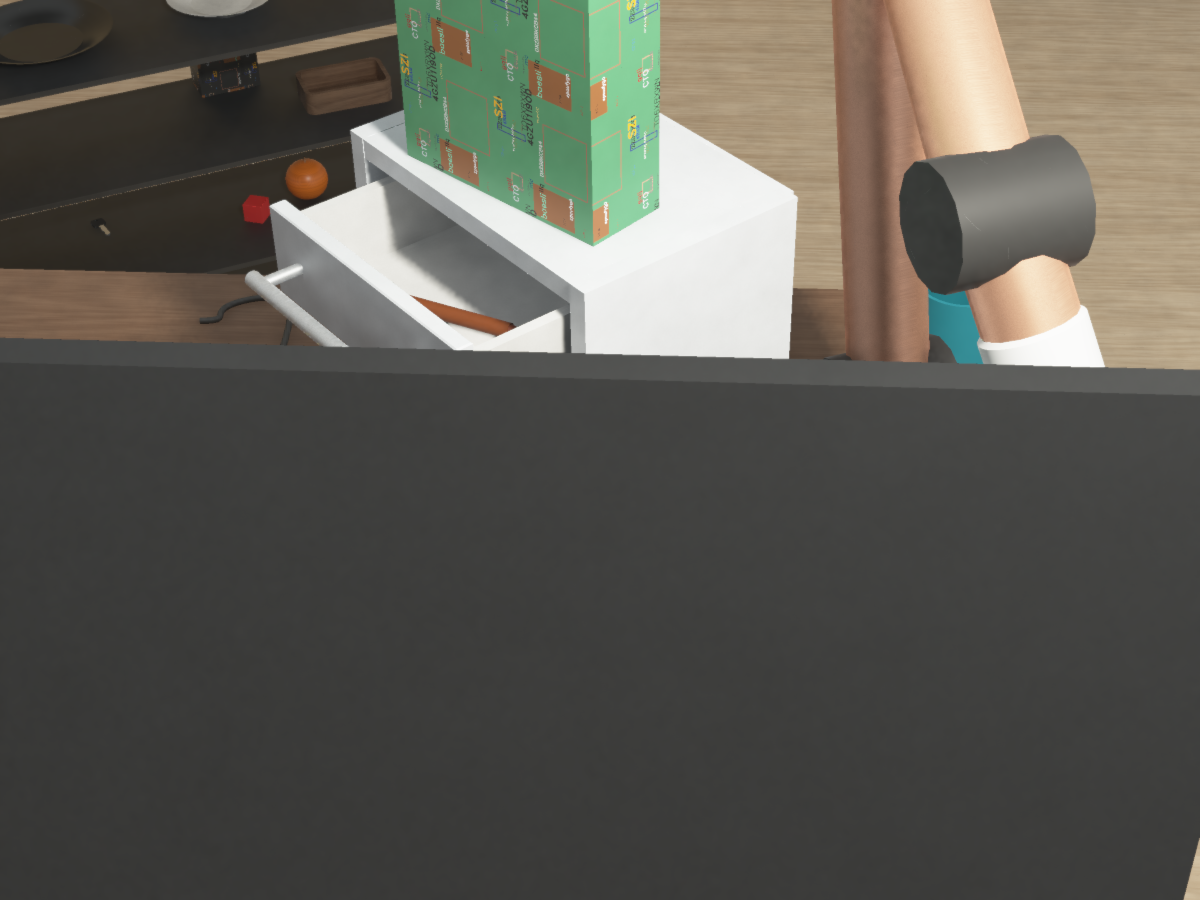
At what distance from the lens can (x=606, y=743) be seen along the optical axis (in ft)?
3.518

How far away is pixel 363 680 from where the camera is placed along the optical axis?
1055mm

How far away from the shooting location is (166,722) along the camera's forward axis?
1.085 m

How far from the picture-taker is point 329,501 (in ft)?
3.211

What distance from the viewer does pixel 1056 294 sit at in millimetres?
1169

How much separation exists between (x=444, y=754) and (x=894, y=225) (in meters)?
0.543

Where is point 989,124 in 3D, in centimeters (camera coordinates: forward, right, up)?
(116.9, 22.8, 19.1)

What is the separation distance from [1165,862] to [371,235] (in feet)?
2.109

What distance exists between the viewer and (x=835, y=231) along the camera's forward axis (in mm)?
3463

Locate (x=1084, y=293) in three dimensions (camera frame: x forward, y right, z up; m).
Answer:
(3.301, 0.802, 0.259)

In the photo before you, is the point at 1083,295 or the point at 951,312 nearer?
the point at 951,312

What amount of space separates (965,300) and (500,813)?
0.782 m

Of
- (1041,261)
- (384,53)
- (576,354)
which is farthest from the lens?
(384,53)

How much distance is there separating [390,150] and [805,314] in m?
0.570

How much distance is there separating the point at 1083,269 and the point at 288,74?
1355mm

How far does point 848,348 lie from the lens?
1.477 metres

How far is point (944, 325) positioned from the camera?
1.645 meters

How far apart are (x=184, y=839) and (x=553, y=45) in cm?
50.3

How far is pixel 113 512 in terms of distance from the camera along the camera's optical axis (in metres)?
0.993

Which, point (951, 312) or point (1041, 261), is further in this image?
point (951, 312)

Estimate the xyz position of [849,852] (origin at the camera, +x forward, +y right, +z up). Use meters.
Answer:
(1.114, 0.139, -0.225)

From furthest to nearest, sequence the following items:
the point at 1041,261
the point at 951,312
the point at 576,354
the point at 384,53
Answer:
the point at 384,53 > the point at 951,312 > the point at 1041,261 > the point at 576,354

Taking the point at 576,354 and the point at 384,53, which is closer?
the point at 576,354
